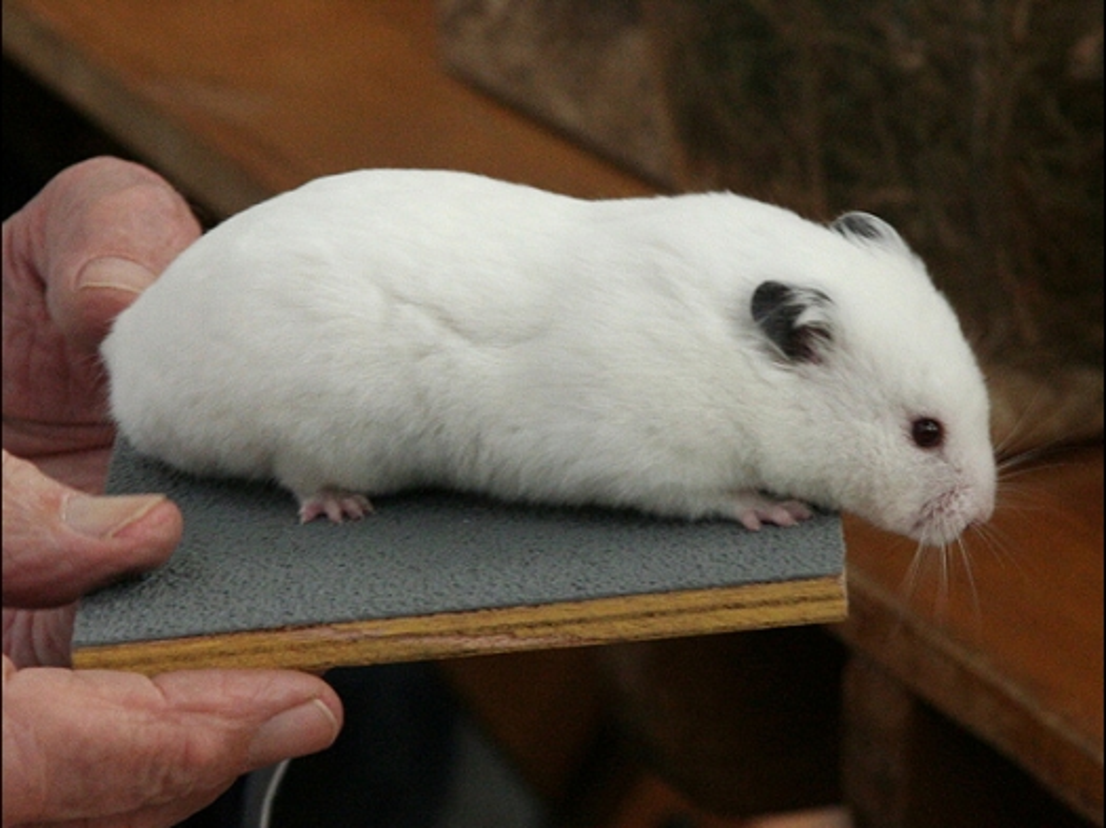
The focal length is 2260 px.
**How far back from the lens is the wooden plank at pixel x=435, y=582?**
Roughly 37.4 centimetres.

**Can u tell how long the wooden plank at pixel x=435, y=582 is**
It's about 12.5 centimetres long.

**Tell me the distance from the viewpoint to the white hamster.**
Roughly 39.4 centimetres from the viewpoint.

